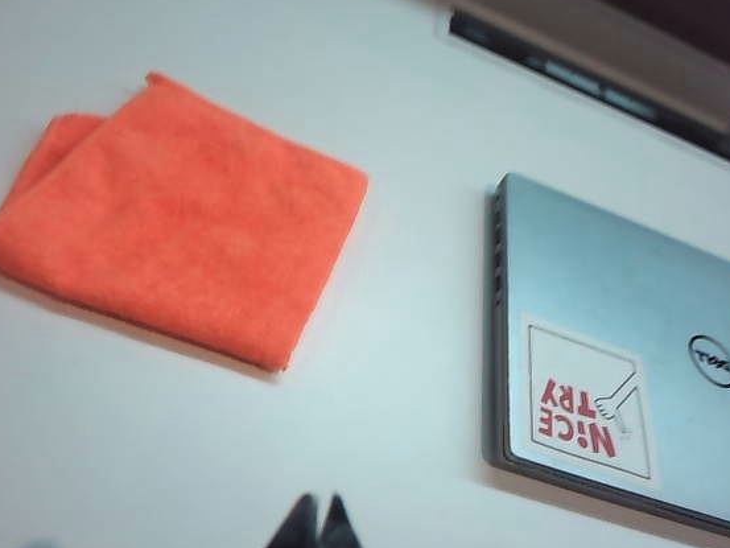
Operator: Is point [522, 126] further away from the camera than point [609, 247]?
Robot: yes
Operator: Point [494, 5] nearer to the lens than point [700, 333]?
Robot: no
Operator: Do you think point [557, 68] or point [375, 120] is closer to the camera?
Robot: point [375, 120]
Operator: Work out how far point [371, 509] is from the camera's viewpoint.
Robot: around 285 millimeters
